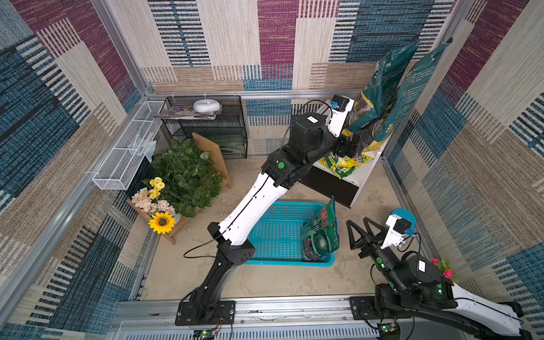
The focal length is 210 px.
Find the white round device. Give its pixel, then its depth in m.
(205, 105), 0.882 m
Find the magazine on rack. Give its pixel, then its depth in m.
(186, 112), 0.912 m
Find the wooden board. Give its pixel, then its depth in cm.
(213, 149), 87.6 cm
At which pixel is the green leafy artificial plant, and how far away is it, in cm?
(188, 179), 78.8 cm
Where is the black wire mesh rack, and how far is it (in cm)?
(227, 130), 112.8 cm
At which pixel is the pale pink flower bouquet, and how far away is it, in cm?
(142, 199), 76.0 cm
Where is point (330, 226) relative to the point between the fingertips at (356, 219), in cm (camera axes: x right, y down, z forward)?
-5.9, 3.8, 7.7
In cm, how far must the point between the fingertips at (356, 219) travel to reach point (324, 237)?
14.9
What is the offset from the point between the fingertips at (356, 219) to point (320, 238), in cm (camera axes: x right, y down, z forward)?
-8.4, 9.1, 11.7
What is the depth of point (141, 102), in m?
0.904
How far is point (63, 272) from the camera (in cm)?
57.6
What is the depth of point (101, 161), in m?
0.678
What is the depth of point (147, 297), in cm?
79.0
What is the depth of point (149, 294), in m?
0.797
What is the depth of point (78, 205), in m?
0.592
